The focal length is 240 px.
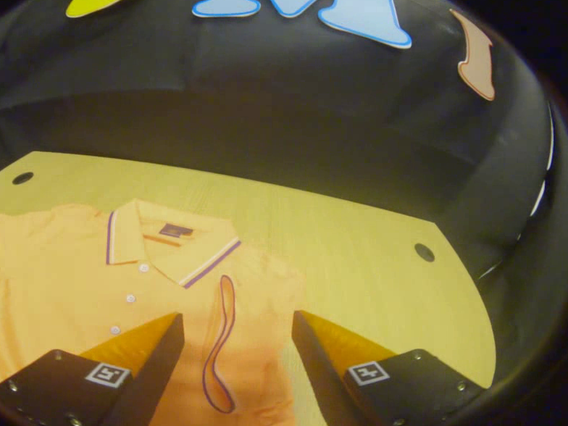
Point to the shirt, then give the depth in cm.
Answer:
(77, 294), 14.6 cm

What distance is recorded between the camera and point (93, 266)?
0.590 ft

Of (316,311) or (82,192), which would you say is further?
(82,192)

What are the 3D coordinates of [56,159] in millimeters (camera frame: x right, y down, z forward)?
(-506, -154, 321)

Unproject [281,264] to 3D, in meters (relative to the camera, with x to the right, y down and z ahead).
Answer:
(-0.002, 0.073, 0.286)

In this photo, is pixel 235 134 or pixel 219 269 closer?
pixel 219 269

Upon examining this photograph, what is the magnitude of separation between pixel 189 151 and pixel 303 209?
0.801ft

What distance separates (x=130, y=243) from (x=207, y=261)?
0.10 m

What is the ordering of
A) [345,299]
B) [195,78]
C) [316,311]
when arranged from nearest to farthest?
[316,311] → [345,299] → [195,78]

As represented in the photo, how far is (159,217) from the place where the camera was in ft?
0.91

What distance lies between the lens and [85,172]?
318mm

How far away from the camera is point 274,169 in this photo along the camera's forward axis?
1.425 ft

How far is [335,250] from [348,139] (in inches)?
8.86

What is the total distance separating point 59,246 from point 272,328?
0.822ft

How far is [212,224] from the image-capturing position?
304mm

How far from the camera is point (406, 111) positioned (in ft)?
1.16

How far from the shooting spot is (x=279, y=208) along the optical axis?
1.299ft

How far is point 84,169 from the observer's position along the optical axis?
0.32 m
